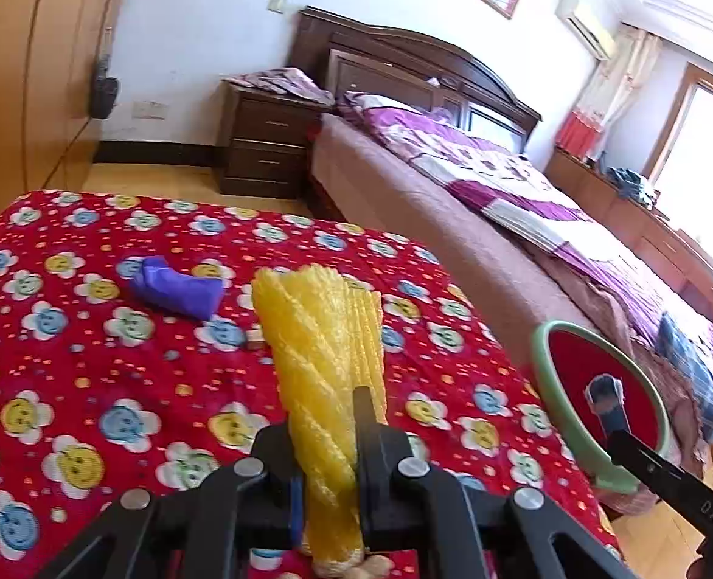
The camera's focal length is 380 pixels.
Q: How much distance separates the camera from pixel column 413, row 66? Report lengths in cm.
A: 195.5
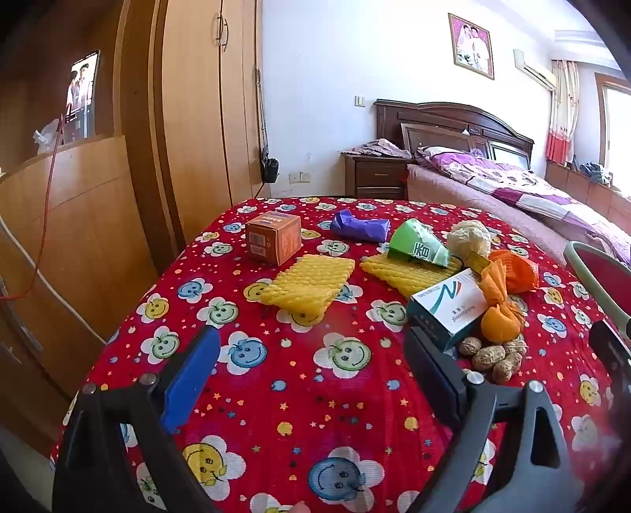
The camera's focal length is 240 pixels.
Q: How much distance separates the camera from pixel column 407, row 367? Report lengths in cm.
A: 14.4
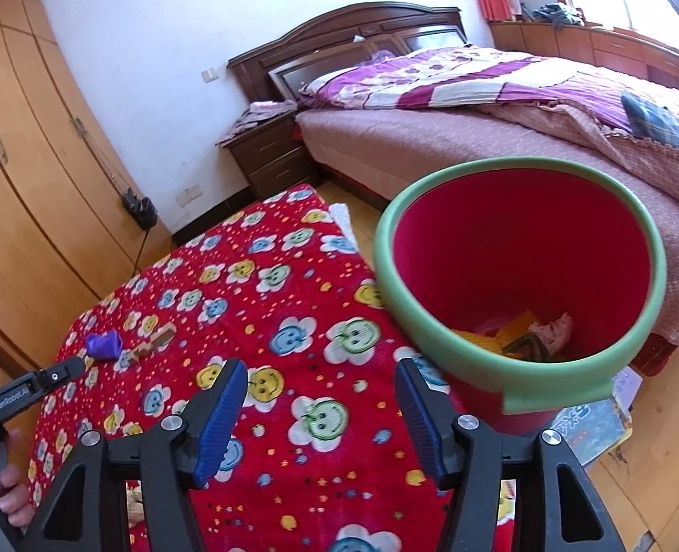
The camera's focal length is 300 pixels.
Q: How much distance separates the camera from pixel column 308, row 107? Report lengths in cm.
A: 160.1
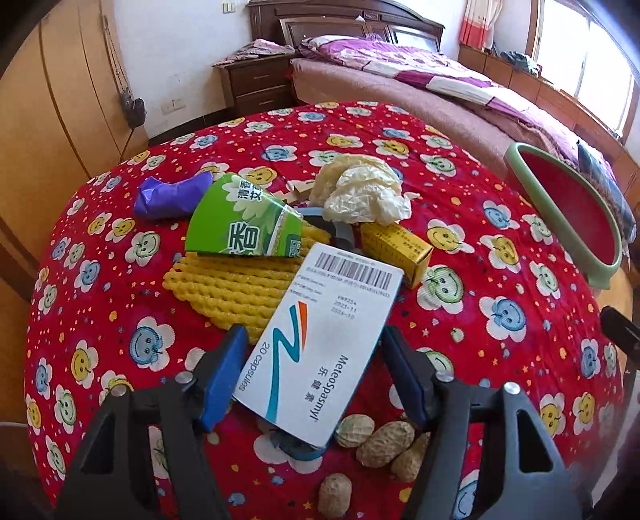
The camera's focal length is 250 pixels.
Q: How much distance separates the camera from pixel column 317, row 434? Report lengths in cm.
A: 8.0
